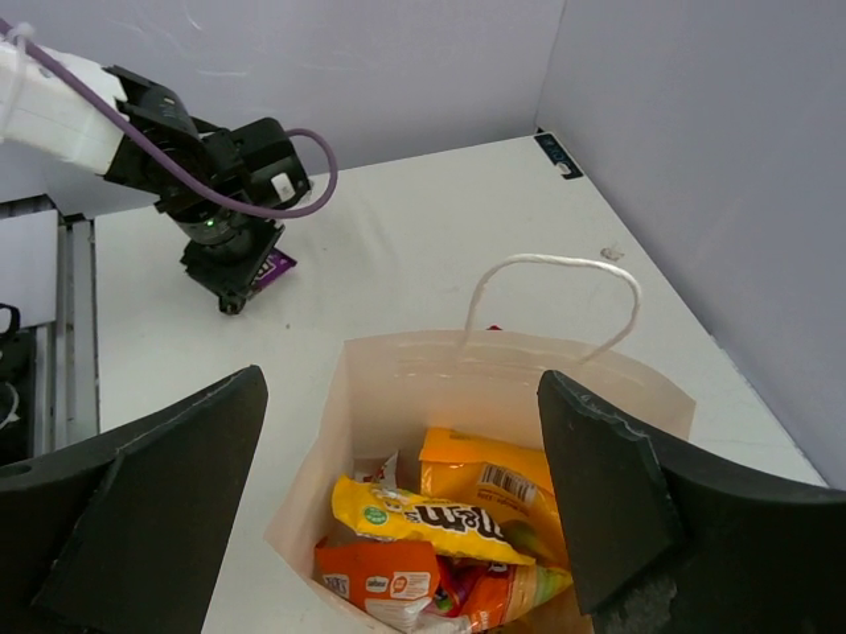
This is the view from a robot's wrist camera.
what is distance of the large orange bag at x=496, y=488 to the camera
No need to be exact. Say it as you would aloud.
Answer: Three hundred eighty millimetres
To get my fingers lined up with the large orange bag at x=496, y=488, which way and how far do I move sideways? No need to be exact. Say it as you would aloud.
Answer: Right fifty-nine millimetres
